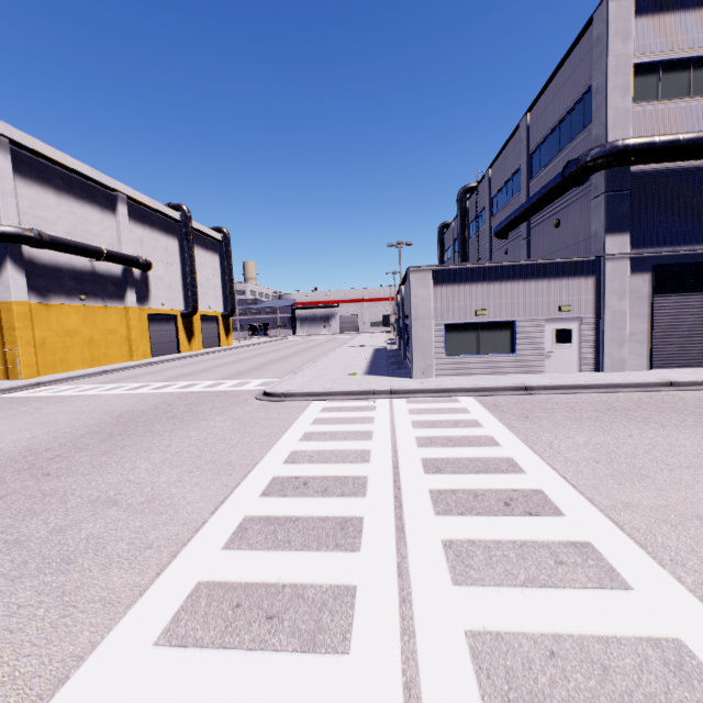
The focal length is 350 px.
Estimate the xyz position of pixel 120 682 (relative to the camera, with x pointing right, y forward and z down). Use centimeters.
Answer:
(-196, 298, 281)

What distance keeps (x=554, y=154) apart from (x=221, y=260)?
144ft

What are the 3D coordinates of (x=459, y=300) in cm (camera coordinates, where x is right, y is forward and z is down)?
(476, 1546, -225)

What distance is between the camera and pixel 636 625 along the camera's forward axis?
3287mm

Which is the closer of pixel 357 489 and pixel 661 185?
pixel 357 489

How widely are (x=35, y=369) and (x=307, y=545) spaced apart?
27.2m

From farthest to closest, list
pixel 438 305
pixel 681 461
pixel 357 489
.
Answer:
pixel 438 305 → pixel 681 461 → pixel 357 489

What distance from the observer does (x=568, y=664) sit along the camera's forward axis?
9.71ft

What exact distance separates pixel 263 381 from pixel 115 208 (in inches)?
975

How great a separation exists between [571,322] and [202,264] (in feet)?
142

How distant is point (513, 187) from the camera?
985 inches

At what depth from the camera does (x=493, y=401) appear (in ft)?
39.5

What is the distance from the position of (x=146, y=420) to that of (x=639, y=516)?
12.9 m

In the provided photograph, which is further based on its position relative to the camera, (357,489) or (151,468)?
(151,468)

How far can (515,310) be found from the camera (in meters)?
15.3

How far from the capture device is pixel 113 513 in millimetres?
5785

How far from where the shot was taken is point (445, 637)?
326 centimetres

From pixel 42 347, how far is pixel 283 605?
28938mm

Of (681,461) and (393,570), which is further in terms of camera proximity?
(681,461)

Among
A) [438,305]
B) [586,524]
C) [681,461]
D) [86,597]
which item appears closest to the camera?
[86,597]

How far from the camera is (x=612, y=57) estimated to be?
13.9 m

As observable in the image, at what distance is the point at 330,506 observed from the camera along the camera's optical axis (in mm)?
5664

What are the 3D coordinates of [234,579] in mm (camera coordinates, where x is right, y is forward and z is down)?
(-1378, 4141, 2685)
